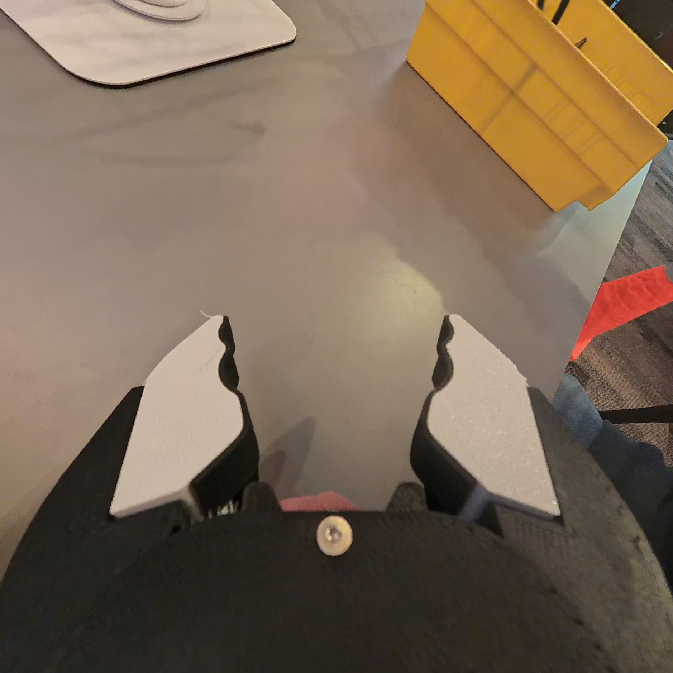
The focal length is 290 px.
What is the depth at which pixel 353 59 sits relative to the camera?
0.320 meters

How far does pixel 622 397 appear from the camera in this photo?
1.367 metres

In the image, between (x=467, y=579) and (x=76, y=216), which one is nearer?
(x=467, y=579)

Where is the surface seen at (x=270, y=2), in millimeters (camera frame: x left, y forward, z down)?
(68, 297, -345)

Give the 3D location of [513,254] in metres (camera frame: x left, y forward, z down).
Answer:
(-0.183, 0.297, -0.084)

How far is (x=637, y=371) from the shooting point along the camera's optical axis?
1.475 meters

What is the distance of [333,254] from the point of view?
0.223 m

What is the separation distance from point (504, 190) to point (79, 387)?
42.1 centimetres

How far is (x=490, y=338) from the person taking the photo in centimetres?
24.7

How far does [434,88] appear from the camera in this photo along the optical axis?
35.2cm

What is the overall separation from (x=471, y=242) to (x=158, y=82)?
0.967 ft

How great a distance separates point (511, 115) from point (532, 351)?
0.264 metres

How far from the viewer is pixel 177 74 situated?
0.230 m

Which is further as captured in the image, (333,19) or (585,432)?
(333,19)

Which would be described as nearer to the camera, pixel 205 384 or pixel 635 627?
pixel 635 627

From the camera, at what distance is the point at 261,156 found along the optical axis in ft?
0.757

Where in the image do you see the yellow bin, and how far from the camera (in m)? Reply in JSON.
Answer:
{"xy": [543, 103], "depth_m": 0.293}

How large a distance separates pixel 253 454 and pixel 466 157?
1.268 feet
